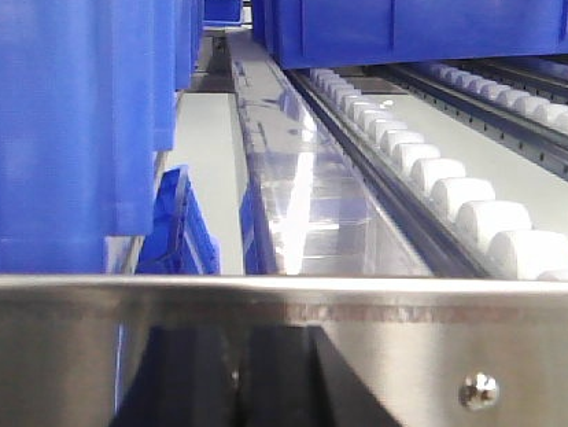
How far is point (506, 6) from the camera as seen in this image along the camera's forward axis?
2.427 feet

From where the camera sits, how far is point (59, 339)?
0.491ft

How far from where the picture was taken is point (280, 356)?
101mm

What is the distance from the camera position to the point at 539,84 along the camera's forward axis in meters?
0.808

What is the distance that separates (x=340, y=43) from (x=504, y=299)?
1.977 ft

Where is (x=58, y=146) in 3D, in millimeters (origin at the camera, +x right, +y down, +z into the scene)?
(-53, -16, 156)

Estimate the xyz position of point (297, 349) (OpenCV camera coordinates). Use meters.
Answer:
(0.002, 0.020, 0.102)

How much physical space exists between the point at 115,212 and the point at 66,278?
3.3cm

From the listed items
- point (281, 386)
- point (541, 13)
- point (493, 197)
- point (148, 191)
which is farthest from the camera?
point (541, 13)

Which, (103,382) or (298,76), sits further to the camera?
(298,76)

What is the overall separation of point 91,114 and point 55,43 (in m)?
0.020

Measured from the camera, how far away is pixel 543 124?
1.730 feet

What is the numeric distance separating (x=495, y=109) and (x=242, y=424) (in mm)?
578

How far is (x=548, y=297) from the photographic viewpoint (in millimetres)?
165

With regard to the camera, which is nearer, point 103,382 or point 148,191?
point 103,382

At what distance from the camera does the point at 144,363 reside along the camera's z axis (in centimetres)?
9.8

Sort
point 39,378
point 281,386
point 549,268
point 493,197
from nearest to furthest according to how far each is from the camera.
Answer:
point 281,386 → point 39,378 → point 549,268 → point 493,197

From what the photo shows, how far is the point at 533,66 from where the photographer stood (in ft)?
2.767

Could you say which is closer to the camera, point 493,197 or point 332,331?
point 332,331

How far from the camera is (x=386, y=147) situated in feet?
1.383

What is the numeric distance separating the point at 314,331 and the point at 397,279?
55 mm

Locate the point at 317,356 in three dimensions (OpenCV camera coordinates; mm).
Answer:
(5, 21, 101)

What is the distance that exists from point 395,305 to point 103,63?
9.0 centimetres
